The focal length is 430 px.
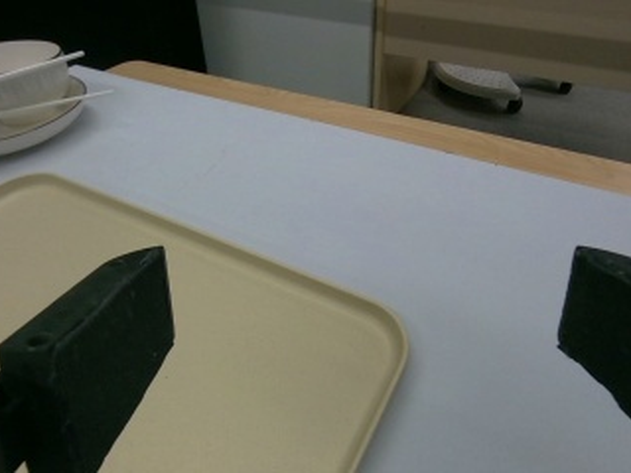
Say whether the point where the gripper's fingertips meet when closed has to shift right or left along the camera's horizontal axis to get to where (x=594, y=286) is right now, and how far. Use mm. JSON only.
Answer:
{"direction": "right", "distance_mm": 42}

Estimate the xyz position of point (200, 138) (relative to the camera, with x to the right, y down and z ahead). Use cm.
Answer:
(-12.0, -10.2, 45.1)

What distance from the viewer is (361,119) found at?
0.503 m

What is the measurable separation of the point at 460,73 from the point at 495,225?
5.480 ft

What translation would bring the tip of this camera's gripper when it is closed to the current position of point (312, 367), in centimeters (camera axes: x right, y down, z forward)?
(-1.3, 6.8, 13.2)

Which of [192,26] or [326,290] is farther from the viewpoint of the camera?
[192,26]

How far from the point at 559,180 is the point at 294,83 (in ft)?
4.517

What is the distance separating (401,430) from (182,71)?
0.582 metres

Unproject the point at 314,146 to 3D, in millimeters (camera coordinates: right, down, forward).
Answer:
(-1, -90, 431)

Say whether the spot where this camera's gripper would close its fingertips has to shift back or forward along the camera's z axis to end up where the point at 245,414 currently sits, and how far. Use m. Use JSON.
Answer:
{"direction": "forward", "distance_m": 0.114}

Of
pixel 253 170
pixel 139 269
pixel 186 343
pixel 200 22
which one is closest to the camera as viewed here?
pixel 139 269

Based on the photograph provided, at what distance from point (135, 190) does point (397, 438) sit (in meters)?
0.301

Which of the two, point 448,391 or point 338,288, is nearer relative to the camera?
point 448,391

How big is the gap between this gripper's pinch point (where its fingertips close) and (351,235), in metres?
0.218

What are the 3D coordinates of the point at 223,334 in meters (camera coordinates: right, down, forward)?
(-0.056, 0.060, 0.264)

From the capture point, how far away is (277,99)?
55.4 cm

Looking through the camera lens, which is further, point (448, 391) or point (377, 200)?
point (377, 200)

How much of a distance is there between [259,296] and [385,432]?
0.116m

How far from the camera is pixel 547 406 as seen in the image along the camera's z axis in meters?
0.223

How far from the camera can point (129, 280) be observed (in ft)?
0.243

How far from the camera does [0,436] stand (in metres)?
0.054

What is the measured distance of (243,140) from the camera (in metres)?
0.445

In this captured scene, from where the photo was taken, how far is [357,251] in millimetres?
316

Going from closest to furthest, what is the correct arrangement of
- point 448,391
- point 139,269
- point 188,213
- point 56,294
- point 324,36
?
point 139,269
point 448,391
point 56,294
point 188,213
point 324,36

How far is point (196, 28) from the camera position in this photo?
151.5 centimetres

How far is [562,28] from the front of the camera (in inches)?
45.12

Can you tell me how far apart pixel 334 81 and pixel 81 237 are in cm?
134.8
